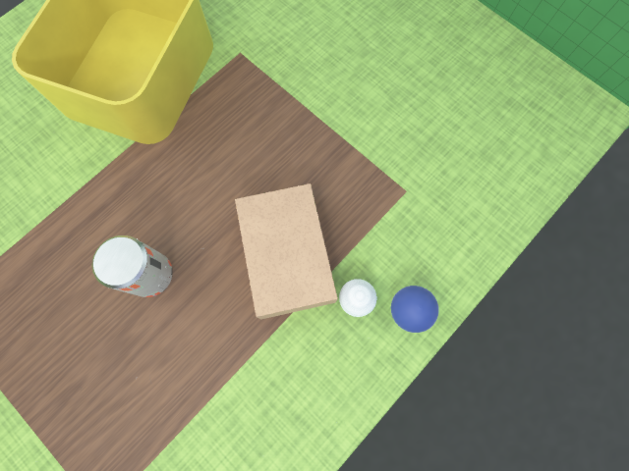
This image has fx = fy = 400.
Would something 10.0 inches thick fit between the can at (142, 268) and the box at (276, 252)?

no

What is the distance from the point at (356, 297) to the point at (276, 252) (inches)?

approx. 5.3 inches

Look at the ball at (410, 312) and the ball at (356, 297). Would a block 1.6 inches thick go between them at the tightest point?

no

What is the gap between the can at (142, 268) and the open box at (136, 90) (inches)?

approx. 7.8 inches

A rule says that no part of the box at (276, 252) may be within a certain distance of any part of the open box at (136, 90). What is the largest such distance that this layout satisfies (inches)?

approx. 7.7 inches

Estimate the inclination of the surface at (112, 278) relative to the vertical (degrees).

approx. 90 degrees

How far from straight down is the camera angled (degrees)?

approx. 15 degrees

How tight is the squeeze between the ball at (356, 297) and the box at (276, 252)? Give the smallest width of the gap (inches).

approx. 0.2 inches

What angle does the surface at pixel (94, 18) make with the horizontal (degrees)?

approx. 90 degrees

